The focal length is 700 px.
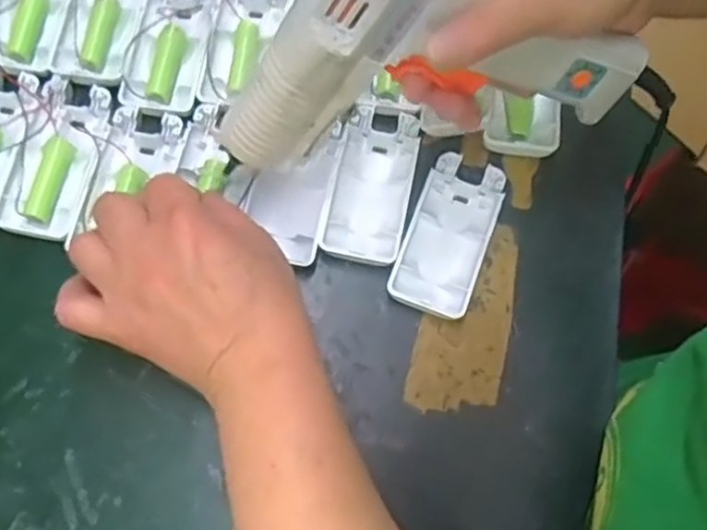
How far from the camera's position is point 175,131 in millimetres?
418

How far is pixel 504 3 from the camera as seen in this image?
301 millimetres

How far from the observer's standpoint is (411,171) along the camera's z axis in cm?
41.8

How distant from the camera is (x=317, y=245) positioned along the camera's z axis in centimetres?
39.4

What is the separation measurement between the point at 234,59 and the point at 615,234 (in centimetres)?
25.6

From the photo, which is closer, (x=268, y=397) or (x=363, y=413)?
(x=268, y=397)

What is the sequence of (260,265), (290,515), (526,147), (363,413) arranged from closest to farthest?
(290,515) → (260,265) → (363,413) → (526,147)

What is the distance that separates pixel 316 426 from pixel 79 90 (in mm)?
264

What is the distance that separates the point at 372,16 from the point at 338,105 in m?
0.053

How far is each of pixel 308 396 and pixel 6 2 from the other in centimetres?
33.2

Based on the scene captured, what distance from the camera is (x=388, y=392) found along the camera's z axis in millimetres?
384

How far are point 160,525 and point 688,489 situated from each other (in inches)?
9.77

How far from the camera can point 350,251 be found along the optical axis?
0.395m

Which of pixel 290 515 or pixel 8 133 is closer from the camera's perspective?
pixel 290 515

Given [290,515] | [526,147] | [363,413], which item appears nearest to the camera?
[290,515]

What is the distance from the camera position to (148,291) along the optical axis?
32.3 cm

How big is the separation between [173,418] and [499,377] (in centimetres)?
18.0

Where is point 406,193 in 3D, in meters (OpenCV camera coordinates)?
(0.031, -0.042, 0.414)

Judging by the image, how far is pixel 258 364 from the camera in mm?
316

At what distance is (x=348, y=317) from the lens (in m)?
0.401

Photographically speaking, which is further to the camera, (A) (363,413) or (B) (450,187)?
(B) (450,187)

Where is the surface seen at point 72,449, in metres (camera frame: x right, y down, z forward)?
(-0.146, 0.096, 0.365)

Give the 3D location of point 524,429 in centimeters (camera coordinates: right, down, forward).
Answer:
(9.3, 8.9, 37.9)
